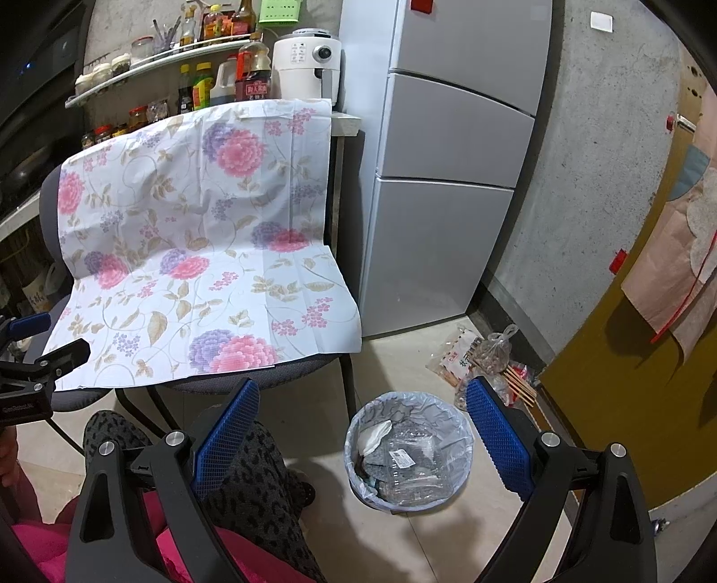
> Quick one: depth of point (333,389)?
86.9 centimeters
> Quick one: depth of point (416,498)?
45.0 centimeters
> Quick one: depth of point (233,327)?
42.9 centimeters
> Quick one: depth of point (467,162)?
63.1 centimeters
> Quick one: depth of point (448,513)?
59.4 centimeters
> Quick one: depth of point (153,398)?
37.5 centimeters
